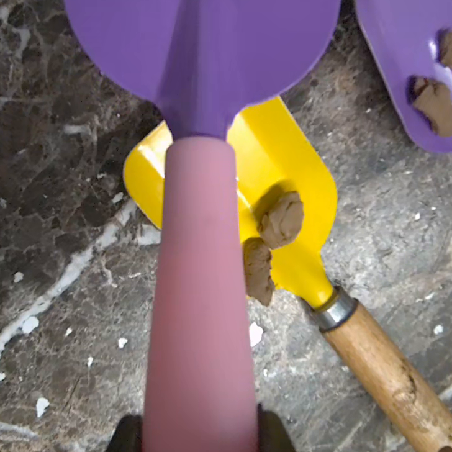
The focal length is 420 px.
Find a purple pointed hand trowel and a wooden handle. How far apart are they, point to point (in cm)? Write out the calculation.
Purple pointed hand trowel: pixel (405, 10), depth ~ 17.3 cm
Wooden handle: pixel (446, 447), depth ~ 8.0 cm
Offset across the image ~ 12.3 cm
Depth offset = 17.3 - 8.0 = 9.3 cm
Distance = sqrt(offset across the image**2 + depth offset**2) = sqrt(12.3**2 + 9.3**2) = 15.4 cm
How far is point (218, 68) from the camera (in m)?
0.112
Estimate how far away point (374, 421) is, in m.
0.202
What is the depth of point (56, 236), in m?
0.184
